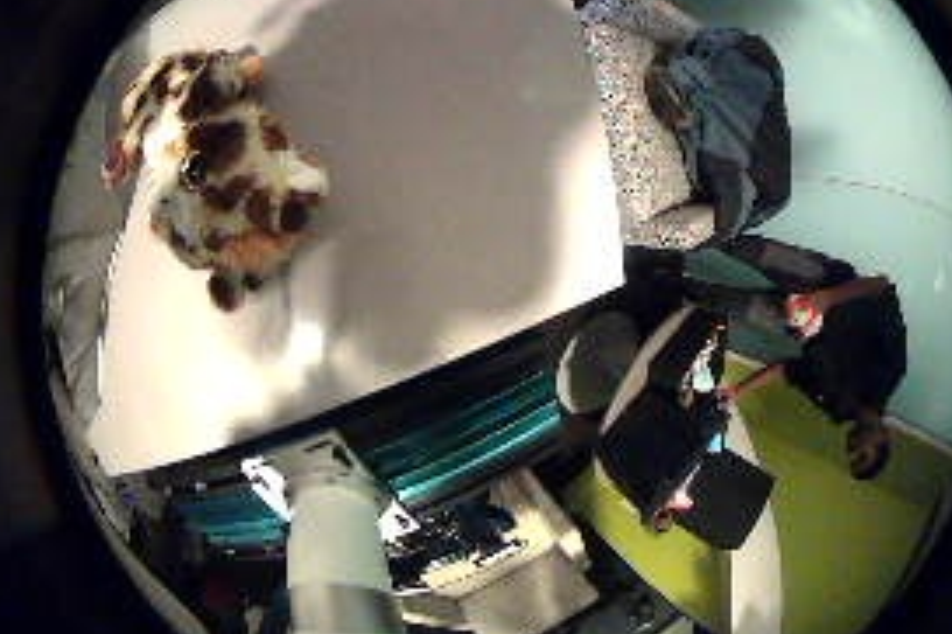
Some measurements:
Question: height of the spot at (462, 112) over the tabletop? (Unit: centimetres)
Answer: approximately 0.0 centimeters

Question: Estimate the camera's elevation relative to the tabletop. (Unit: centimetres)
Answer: approximately 18.3 centimeters

